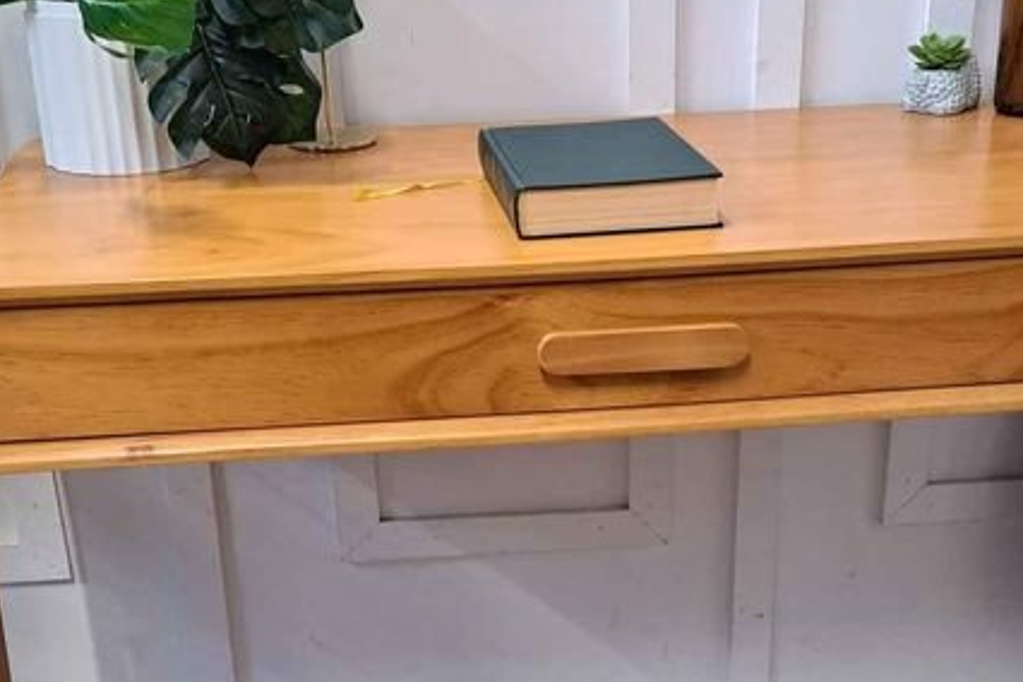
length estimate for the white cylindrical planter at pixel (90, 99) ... 0.17 m
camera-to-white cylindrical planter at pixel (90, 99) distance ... 1.79 m
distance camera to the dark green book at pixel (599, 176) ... 1.63 m
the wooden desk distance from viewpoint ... 1.61 m
